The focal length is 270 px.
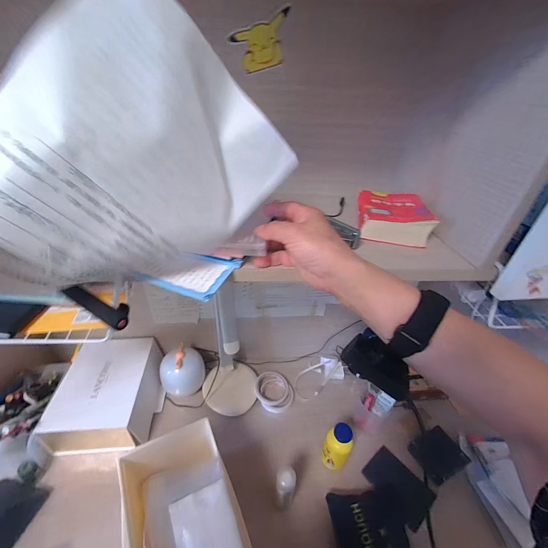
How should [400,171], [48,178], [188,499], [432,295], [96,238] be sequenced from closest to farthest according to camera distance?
[48,178] → [96,238] → [432,295] → [188,499] → [400,171]

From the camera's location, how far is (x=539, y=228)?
0.303 meters

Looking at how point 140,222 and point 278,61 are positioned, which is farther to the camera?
point 278,61

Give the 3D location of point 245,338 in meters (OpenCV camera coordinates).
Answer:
(-0.087, 0.193, 0.806)

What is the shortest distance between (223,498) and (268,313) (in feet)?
1.362

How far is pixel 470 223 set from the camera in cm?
38.2

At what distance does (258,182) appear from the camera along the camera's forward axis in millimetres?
285

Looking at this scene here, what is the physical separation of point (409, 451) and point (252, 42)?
34.69 inches

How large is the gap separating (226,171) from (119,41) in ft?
0.387

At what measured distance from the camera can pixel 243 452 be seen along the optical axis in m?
0.611

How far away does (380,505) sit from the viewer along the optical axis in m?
0.530

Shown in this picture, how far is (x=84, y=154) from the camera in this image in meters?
0.195

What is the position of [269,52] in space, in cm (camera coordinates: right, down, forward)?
(-0.9, -34.2, 43.1)

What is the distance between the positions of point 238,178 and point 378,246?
9.28 inches

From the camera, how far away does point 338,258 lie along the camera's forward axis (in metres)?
0.265

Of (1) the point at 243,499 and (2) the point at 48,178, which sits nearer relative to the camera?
(2) the point at 48,178

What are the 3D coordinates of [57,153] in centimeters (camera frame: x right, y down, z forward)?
(-15.1, -8.3, 18.6)

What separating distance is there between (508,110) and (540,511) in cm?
39.7

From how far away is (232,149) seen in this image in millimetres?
266

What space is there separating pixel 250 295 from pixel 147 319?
0.895ft

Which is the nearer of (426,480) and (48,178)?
(48,178)

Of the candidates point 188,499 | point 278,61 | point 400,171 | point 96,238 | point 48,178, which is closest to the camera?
point 48,178

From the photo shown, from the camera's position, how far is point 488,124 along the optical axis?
361mm
